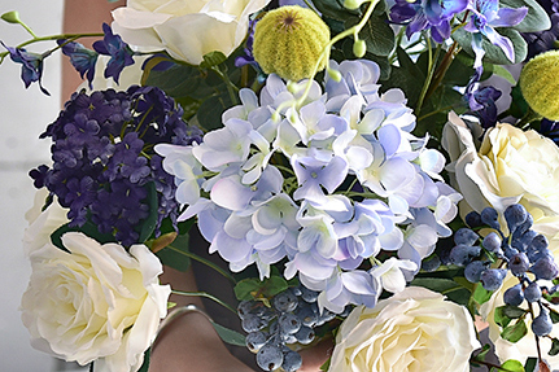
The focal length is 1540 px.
Input: I'm curious how wide the light purple hydrangea at [319, 186] is. I need it in cm. Use a full sentence.
Output: Side to side, the width of the light purple hydrangea at [319, 186] is about 16.0 centimeters.
